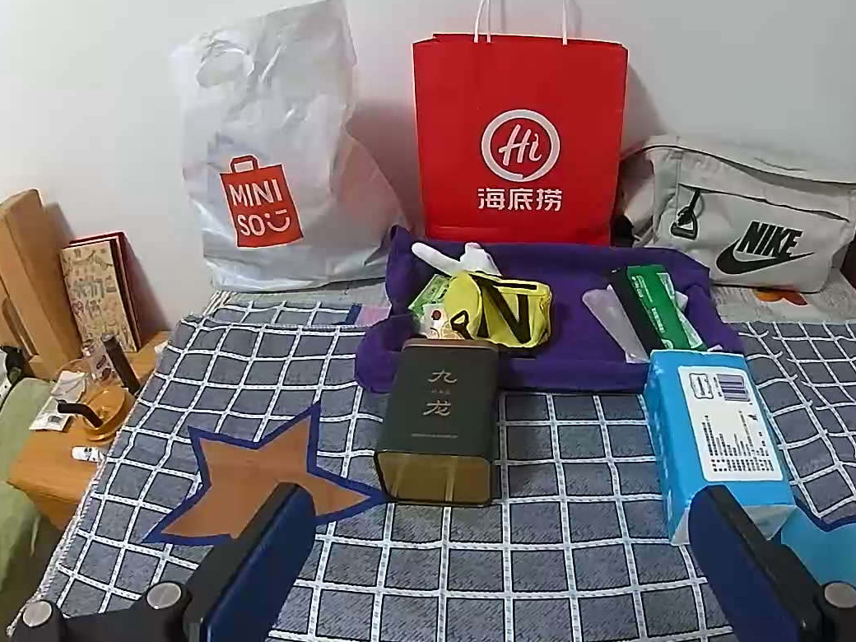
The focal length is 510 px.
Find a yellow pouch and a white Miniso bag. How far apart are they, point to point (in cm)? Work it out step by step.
Yellow pouch: pixel (508, 313), depth ~ 48.1 cm
White Miniso bag: pixel (293, 205), depth ~ 46.9 cm
Difference across the image ~ 24.5 cm
Depth difference = 48.1 - 46.9 = 1.2 cm
Distance = sqrt(difference across the image**2 + depth difference**2) = sqrt(24.5**2 + 1.2**2) = 24.5 cm
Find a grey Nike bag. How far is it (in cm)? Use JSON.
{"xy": [768, 224], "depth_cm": 55.2}
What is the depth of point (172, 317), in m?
0.79
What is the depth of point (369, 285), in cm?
57.9
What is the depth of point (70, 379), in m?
0.64
